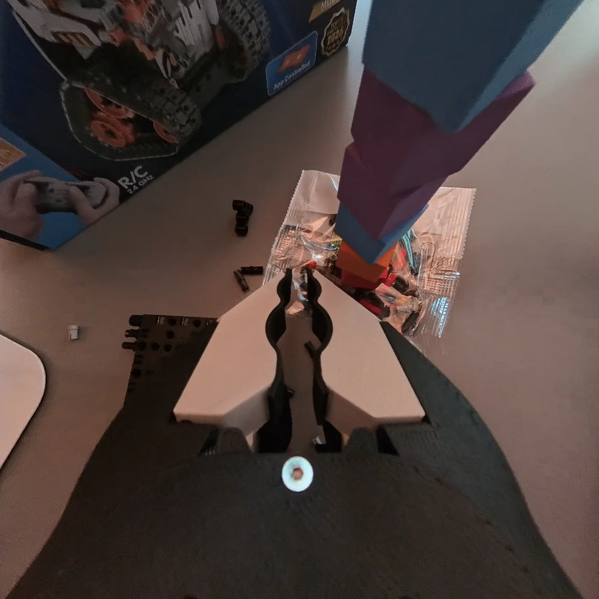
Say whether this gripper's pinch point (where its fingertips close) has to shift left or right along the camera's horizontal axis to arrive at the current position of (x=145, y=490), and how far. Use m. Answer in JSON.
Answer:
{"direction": "left", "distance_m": 0.029}

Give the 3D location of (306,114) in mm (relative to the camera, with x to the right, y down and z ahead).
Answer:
(6, -159, 217)

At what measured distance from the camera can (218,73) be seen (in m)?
0.174

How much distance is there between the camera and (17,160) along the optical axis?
0.463ft

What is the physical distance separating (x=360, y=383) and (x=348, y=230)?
6.8 cm

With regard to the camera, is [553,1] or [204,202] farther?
[204,202]

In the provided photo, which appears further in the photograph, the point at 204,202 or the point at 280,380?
the point at 204,202

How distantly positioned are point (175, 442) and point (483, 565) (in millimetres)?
61

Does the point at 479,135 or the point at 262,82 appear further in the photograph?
the point at 262,82

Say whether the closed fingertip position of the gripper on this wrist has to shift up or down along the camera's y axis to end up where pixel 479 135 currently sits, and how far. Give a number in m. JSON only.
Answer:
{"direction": "up", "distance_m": 0.023}

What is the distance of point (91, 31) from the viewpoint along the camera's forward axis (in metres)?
0.121

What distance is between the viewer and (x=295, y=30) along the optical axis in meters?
0.186

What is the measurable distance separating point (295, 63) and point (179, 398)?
265 millimetres

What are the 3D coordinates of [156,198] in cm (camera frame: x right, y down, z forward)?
(-11.8, -8.3, 20.7)

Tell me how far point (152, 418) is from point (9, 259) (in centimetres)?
24.8

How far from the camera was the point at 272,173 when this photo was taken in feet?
0.675

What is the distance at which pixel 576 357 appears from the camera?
0.160 m

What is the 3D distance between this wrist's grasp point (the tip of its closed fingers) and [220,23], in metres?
0.159

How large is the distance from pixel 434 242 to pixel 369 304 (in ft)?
0.212

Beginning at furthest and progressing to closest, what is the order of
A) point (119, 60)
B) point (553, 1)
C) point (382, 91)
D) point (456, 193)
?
point (456, 193) → point (119, 60) → point (382, 91) → point (553, 1)

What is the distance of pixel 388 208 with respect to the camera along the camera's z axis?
0.079m

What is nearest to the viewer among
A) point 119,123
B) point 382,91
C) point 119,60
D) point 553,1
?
point 553,1

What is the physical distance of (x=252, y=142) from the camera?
21.4cm

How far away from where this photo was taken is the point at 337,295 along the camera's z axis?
0.359 ft

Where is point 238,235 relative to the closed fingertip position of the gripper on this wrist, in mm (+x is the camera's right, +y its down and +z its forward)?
(-48, -34, 43)

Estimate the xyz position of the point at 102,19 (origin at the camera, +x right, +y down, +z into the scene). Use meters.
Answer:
(-0.094, -0.134, 0.120)
